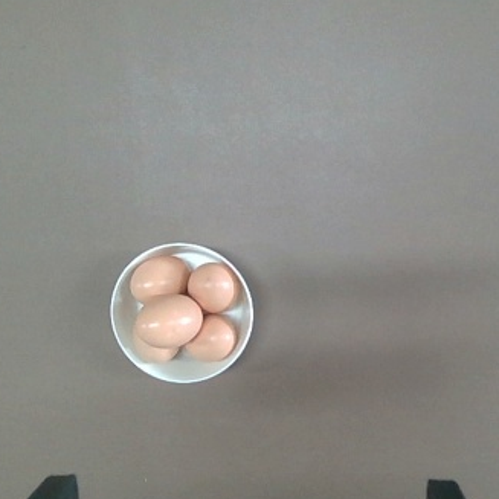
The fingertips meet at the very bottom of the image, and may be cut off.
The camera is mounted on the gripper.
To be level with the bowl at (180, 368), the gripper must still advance 34.0 centimeters.
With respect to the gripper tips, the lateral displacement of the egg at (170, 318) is 8.8 centimeters to the left.
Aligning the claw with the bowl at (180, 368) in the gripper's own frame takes 8.7 centimeters to the left and 5.7 centimeters down.
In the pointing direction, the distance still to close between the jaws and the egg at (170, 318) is 30.8 centimeters.
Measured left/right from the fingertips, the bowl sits 8.7 centimeters to the left.
